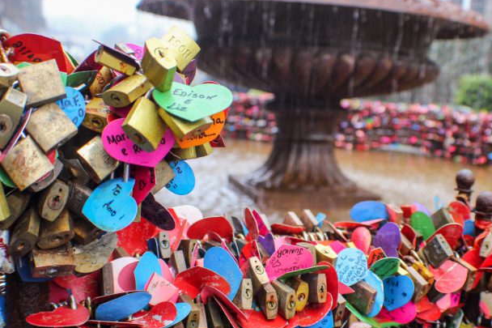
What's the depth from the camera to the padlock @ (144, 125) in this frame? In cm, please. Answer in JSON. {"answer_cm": 63}
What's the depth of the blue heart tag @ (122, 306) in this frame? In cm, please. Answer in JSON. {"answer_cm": 70}
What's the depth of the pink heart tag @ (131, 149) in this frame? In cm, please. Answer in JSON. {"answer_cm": 65}
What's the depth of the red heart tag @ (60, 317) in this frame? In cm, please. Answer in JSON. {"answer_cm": 68}
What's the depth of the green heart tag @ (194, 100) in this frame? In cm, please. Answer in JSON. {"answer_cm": 64}
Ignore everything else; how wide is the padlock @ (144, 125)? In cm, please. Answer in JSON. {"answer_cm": 3}
